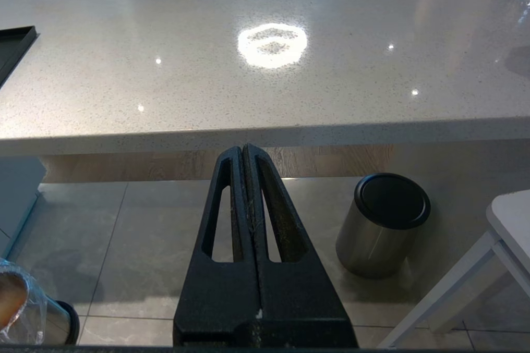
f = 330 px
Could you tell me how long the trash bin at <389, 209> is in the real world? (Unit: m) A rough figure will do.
0.35
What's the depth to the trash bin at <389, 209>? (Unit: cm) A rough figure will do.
94
